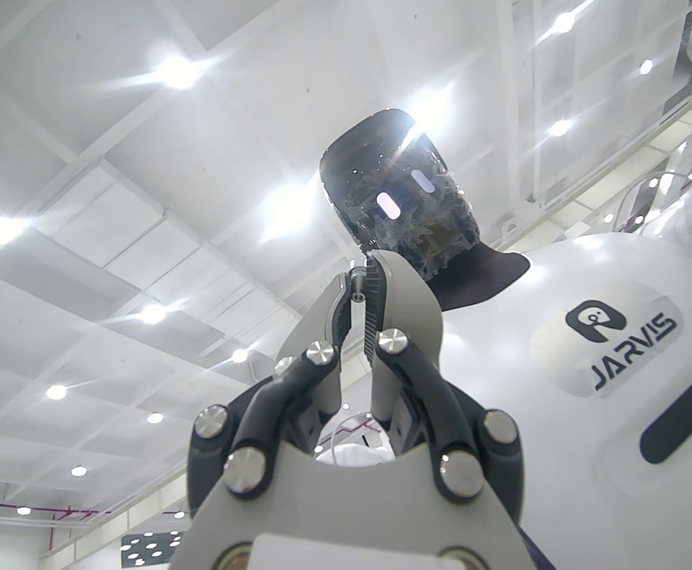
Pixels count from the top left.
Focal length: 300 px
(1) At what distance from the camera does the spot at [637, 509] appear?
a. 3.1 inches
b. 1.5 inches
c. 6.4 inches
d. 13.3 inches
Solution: c. 6.4 inches
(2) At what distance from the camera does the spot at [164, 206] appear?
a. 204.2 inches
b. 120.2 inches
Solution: b. 120.2 inches
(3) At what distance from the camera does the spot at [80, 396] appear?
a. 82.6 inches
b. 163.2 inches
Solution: b. 163.2 inches
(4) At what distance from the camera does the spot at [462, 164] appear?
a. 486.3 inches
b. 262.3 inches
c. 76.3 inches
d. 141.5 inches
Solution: d. 141.5 inches
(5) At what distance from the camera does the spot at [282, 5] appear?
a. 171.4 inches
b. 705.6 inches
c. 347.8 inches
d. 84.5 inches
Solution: d. 84.5 inches
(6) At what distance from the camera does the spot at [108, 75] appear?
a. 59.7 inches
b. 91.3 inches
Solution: b. 91.3 inches
